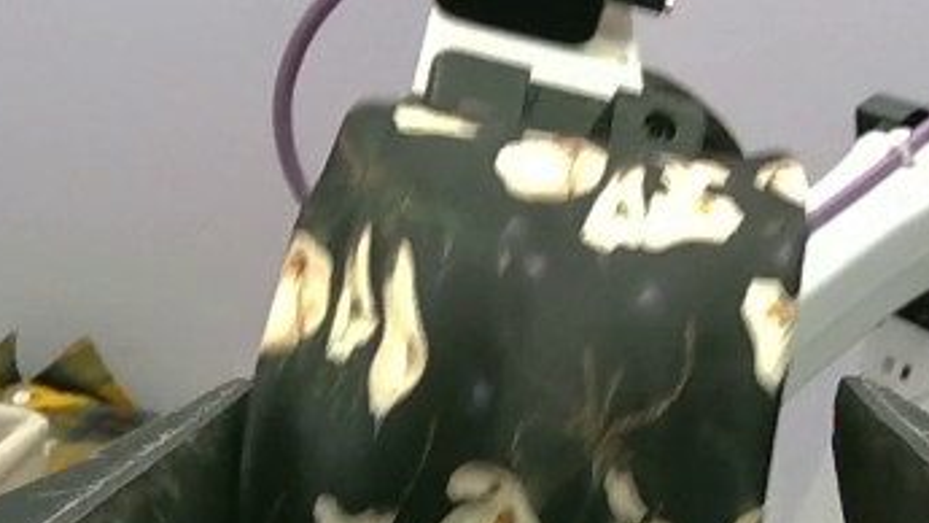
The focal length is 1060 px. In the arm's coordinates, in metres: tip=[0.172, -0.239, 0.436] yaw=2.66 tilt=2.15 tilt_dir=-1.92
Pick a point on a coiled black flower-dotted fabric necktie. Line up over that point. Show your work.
Coiled black flower-dotted fabric necktie: at (521, 370)
Where the gripper would land: (546, 402)
Offset right in the picture: about -0.004 m
Offset up in the picture: about -0.025 m (as if seen from straight overhead; perspective puts the point's pixel above the landing spot)
Picture right, in the arm's axes = (cos(yaw), sin(yaw)) = (cos(2.66), sin(2.66)) = (-0.886, 0.463)
Picture up, in the arm's axes = (-sin(yaw), cos(yaw)) = (-0.463, -0.886)
Move = offset right * picture right + offset up * picture up = -0.004 * (-0.886, 0.463) + (-0.025) * (-0.463, -0.886) = (0.015, 0.020) m
Target = tip + move = (0.172, -0.239) + (0.015, 0.020) = (0.187, -0.219) m
Distance to move = sqrt(0.015^2 + 0.020^2) = 0.025 m
Lined up to begin with (within 0.02 m)? 0.025 >= 0.02, so no
